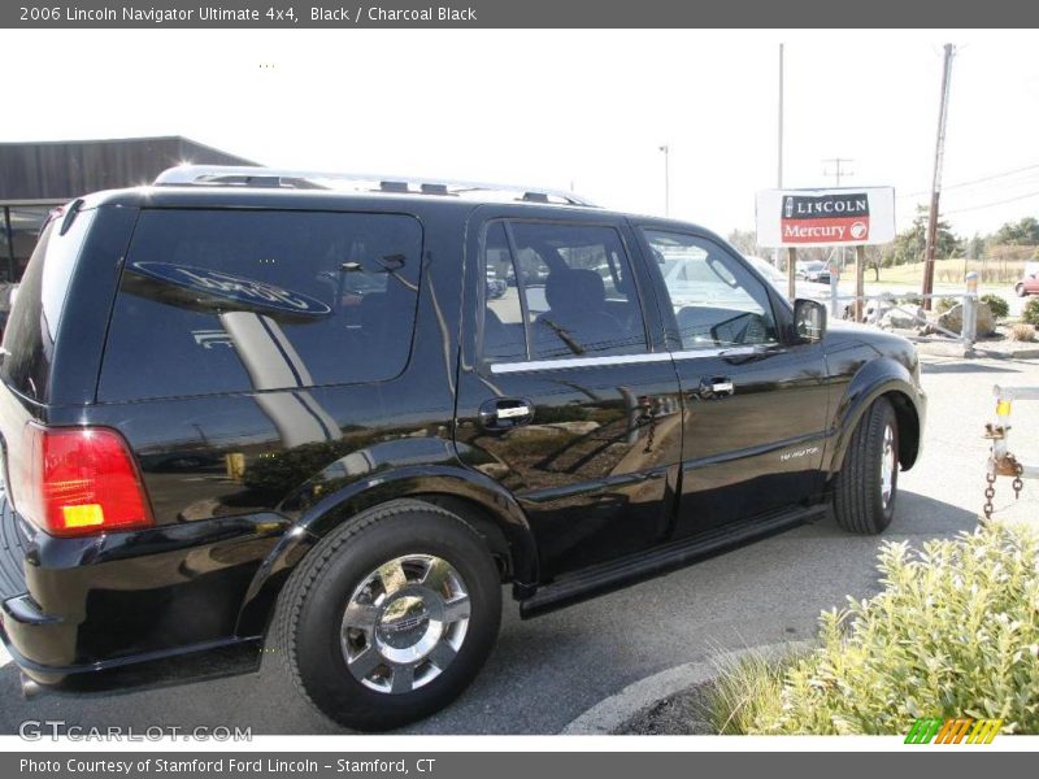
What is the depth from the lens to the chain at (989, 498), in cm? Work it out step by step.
Edge pixels: (991, 472), (987, 520)
Actual size parallel to the image plane ≈ 25.6 cm
Apparent size = √((991 − 987)² + (520 − 472)²) = 48 px
Focal length ≈ 740 px
Distance = focal length × actual size / apparent size = 740 × 25.6 / 48 = 394.7 cm
